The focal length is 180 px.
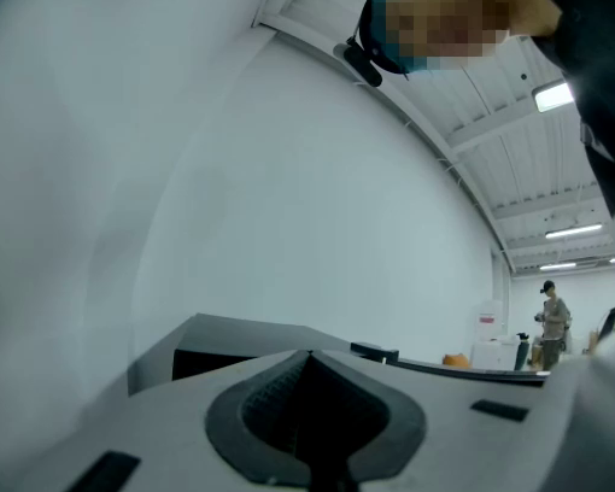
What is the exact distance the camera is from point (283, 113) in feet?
2.340

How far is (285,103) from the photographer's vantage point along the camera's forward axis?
0.727 meters

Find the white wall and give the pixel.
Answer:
(316,215)

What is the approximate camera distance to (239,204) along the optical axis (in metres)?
0.563

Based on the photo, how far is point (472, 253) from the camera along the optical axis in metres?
1.620

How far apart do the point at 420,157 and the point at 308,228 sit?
4.355 feet

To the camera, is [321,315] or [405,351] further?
[405,351]

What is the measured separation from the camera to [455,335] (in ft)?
3.988

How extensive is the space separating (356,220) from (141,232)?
796mm

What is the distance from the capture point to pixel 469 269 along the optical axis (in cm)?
153.1

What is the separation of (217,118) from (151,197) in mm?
379

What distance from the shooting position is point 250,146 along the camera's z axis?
61.3 centimetres

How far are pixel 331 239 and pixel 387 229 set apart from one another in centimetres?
38.4

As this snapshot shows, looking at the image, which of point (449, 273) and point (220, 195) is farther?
point (449, 273)

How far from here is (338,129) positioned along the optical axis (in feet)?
2.837

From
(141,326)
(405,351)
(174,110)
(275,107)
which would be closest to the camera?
(141,326)

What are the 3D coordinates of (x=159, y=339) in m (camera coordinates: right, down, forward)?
(-0.404, 0.250, 0.376)

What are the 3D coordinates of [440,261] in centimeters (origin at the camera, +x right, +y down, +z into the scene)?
(100.9, 10.3, 120.0)
